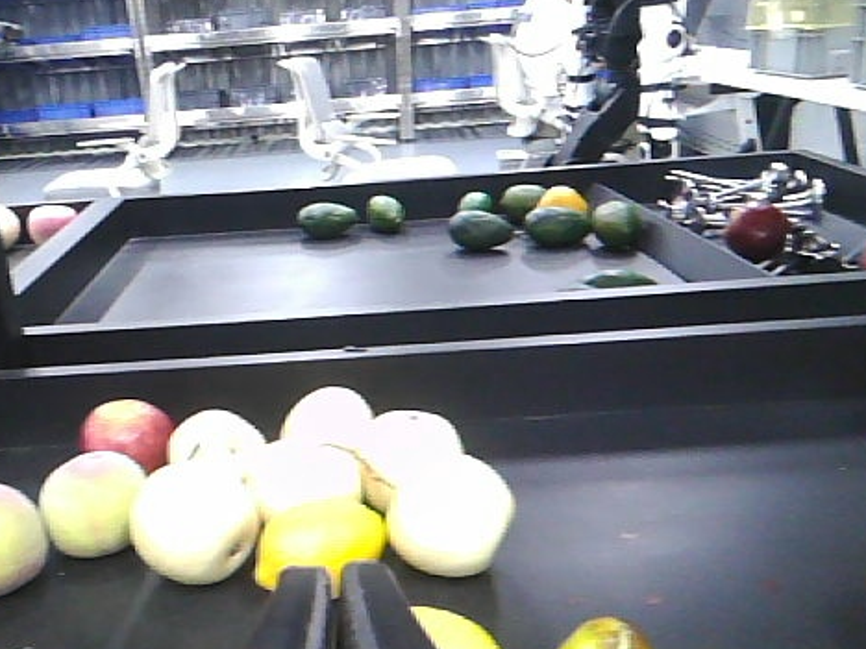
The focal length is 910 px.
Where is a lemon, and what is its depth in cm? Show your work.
Pixel: (337, 533)
Edges: (259, 539), (382, 550)
Size in pixels = sqrt((382 - 259)**2 + (550 - 539)**2) = 123 px
True size ~ 8.1 cm
Depth = focal length * true size / size in pixels = 910 * 8.1 / 123 = 59.9 cm
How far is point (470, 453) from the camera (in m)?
0.78
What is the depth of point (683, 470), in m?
0.72
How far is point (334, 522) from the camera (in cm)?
58.8
